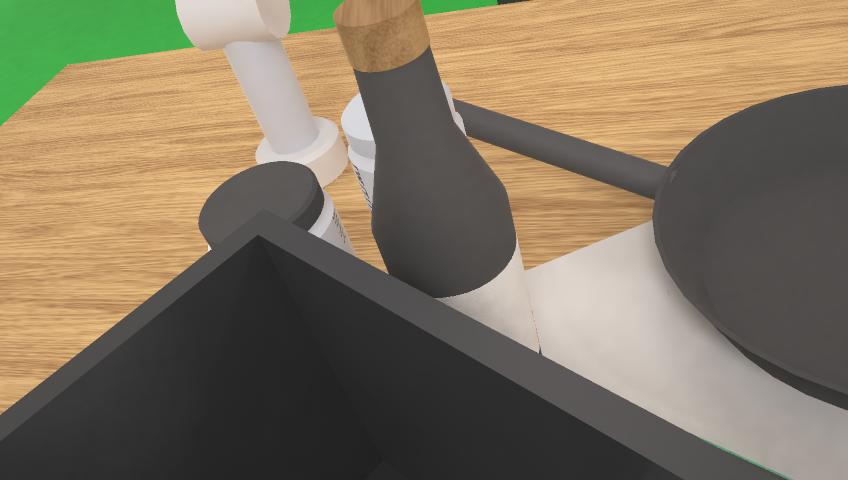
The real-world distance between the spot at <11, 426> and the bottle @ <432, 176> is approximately 6in.
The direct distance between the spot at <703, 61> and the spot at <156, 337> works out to 20in.
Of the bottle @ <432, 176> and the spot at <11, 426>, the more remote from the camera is the bottle @ <432, 176>.
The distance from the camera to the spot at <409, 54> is 9in.
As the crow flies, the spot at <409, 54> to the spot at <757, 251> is 11in.
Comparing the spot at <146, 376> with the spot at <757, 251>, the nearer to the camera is the spot at <146, 376>.
